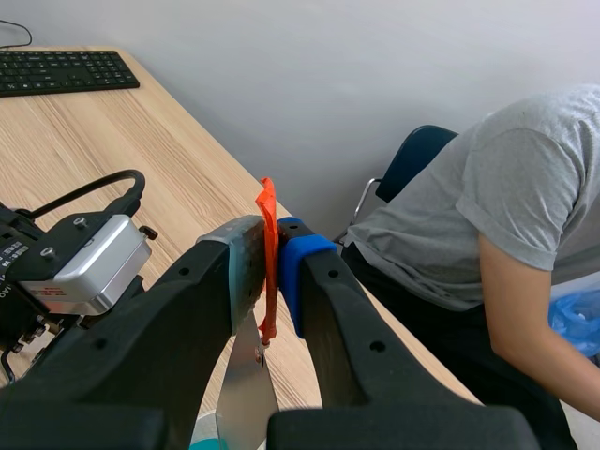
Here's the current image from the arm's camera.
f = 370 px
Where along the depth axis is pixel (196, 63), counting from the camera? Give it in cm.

Its depth is about 82.5 cm.

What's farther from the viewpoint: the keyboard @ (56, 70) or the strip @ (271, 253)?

The keyboard is more distant.

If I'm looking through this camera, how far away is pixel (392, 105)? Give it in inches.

36.0 in from the camera.

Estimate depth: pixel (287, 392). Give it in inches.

Around 16.6 in.

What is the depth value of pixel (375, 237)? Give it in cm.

Depth: 81.7 cm.

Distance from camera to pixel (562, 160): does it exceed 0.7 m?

no

